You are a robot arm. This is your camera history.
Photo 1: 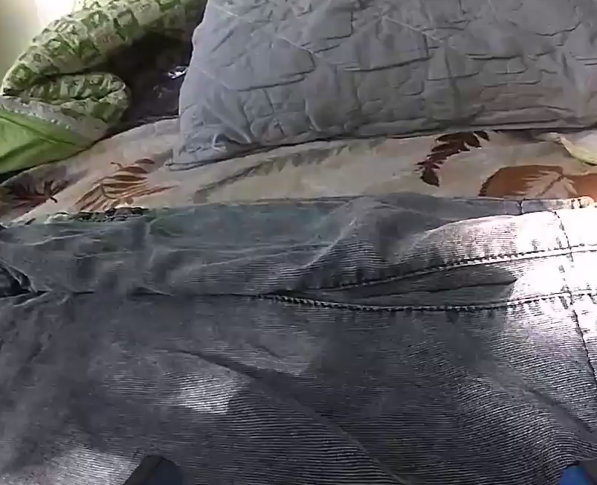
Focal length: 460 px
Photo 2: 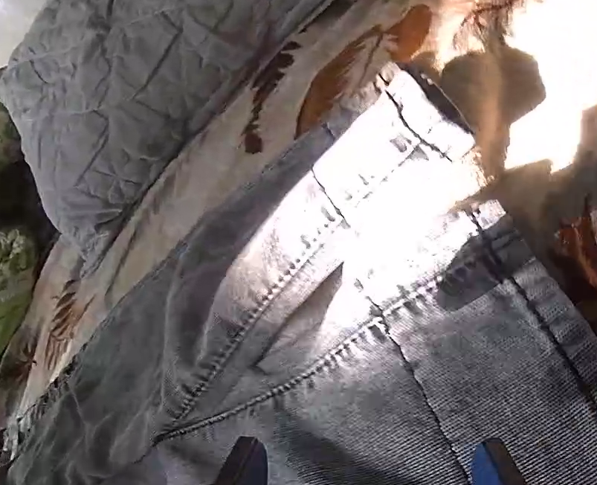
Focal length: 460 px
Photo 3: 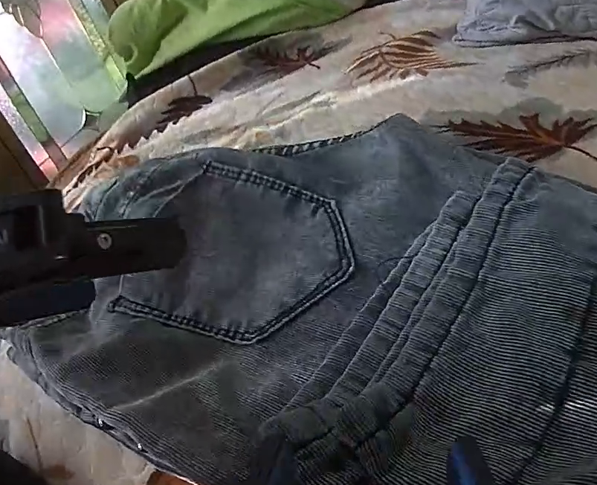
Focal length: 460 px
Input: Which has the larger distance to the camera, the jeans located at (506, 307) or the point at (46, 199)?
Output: jeans located at (506, 307)
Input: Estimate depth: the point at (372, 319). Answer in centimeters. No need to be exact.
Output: 20
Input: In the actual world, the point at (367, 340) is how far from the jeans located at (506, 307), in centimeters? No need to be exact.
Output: 6
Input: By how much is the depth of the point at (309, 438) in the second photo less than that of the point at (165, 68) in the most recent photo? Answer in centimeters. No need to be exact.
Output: 46
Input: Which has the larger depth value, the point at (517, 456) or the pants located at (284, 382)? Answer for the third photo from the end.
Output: pants located at (284, 382)
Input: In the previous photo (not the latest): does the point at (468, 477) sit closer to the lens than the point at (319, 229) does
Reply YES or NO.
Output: YES
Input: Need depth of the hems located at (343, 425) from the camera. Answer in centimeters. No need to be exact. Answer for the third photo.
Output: 15
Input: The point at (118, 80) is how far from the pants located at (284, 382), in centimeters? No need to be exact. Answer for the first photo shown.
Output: 66
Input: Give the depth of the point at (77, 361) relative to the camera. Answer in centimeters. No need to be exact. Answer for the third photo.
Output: 20
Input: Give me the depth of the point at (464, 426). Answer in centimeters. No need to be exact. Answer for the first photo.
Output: 18
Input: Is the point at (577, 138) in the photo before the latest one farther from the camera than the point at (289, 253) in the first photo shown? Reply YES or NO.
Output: NO
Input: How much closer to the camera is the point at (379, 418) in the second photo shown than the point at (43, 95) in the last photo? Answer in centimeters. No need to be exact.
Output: 76
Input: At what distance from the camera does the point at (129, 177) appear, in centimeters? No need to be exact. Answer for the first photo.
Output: 55
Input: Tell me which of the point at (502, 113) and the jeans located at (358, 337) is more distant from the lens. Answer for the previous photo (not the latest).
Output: point at (502, 113)
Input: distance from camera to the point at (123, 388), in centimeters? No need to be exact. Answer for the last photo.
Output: 19
